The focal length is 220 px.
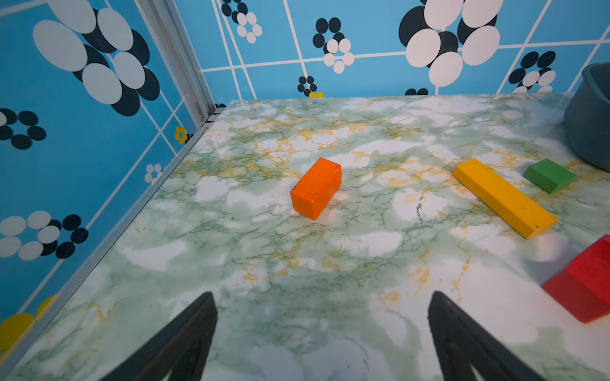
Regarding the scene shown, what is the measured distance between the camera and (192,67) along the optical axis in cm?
40.5

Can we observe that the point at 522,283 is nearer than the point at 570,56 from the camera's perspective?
Yes

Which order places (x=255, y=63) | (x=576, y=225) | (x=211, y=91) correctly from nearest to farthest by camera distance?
1. (x=576, y=225)
2. (x=255, y=63)
3. (x=211, y=91)

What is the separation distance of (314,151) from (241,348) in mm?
223

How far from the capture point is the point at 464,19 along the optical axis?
314 mm

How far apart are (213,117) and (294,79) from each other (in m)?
0.178

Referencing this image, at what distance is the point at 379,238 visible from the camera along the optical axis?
8.30 inches

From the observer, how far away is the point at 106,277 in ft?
0.727

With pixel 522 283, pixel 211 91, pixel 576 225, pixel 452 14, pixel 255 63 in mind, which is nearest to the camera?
pixel 522 283

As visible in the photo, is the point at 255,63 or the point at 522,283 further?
the point at 255,63

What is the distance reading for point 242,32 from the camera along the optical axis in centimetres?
36.8

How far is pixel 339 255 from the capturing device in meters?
0.205

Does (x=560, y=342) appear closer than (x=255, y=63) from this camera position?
Yes

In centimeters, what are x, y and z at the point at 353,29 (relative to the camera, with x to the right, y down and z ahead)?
(8.1, -25.0, 34.5)

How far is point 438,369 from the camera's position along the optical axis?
0.145m

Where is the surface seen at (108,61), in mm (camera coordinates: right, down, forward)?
(-254, -157, 291)

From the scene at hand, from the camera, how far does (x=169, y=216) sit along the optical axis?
0.855 ft

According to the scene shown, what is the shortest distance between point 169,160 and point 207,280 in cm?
27.3

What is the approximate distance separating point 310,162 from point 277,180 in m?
0.050

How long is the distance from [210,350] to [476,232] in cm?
24.7

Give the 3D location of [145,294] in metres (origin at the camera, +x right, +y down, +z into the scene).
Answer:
(-0.140, 0.086, 0.207)

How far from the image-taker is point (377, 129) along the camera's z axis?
327mm

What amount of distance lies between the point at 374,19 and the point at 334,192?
28.2 centimetres
